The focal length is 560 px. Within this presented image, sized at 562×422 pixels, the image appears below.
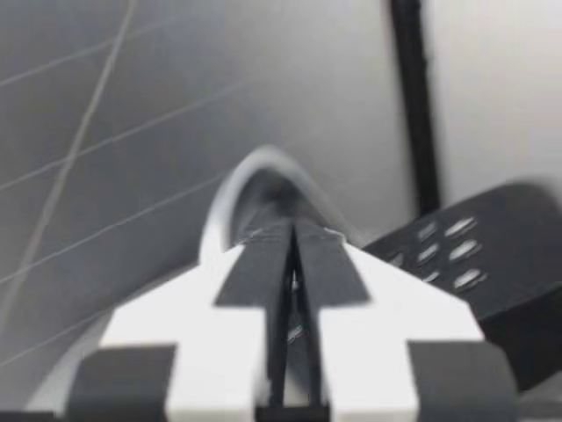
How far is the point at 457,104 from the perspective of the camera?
0.413 meters

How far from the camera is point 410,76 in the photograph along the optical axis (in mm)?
392

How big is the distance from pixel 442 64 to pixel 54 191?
0.268 m

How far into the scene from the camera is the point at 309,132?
377mm

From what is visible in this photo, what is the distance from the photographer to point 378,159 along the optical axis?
0.412 meters

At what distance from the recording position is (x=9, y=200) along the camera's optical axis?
0.306m

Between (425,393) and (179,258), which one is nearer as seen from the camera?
(425,393)

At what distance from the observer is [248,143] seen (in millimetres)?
360

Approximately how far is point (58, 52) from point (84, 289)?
5.54 inches

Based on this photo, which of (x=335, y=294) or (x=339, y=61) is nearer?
(x=335, y=294)

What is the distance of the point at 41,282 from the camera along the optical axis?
12.95 inches

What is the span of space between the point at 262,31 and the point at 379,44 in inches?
3.33

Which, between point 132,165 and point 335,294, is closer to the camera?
point 335,294

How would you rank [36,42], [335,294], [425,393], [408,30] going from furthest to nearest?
1. [408,30]
2. [36,42]
3. [335,294]
4. [425,393]

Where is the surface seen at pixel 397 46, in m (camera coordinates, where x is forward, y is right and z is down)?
(0.379, 0.067, -0.109)

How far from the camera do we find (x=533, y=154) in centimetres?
46.1

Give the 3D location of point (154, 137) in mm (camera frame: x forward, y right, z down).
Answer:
(331, -85, -41)

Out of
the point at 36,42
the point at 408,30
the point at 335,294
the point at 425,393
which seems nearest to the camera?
the point at 425,393

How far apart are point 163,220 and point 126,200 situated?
0.090 feet

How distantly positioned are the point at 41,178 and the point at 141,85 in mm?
75

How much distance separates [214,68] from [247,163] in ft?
0.212

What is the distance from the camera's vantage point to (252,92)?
1.143ft

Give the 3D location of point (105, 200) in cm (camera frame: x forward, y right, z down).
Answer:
(33.0, -11.4, -0.4)
